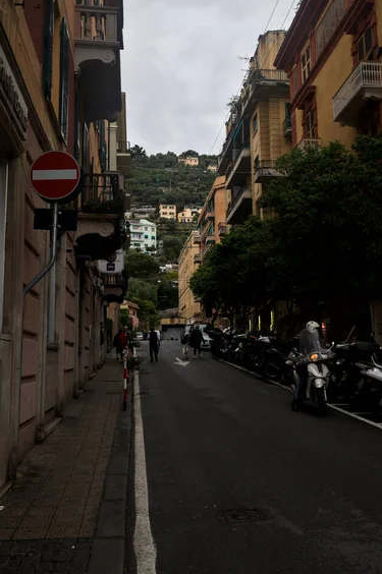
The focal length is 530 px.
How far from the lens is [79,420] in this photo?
31.6 ft

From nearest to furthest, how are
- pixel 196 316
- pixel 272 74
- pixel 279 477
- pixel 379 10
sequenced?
pixel 279 477, pixel 379 10, pixel 272 74, pixel 196 316

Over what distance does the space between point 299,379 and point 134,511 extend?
6.23 m

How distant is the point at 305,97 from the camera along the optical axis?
88.6ft

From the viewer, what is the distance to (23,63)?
22.2 feet

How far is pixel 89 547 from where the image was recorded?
13.2ft

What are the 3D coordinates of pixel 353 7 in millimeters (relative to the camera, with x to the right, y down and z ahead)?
(6409, -10990, 20784)

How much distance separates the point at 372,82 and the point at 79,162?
11.7 meters

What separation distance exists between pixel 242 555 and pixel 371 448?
4121mm

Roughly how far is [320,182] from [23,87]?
971 centimetres

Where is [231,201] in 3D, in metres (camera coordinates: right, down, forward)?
(3.57, -7.52, 46.13)

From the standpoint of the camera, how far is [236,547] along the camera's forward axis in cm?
406

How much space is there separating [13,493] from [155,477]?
1596 millimetres

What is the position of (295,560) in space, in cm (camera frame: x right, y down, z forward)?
(77, 199, 381)

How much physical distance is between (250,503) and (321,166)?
11.7m

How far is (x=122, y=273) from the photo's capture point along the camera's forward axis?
28024mm

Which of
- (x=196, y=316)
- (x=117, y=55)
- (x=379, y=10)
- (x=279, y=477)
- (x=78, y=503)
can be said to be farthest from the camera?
(x=196, y=316)

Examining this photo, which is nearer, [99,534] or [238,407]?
[99,534]

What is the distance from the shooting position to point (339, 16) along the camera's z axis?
22.9 m

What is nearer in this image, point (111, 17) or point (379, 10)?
point (111, 17)

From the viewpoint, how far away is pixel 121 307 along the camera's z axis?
226 feet

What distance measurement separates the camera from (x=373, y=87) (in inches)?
744

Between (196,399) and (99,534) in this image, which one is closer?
(99,534)
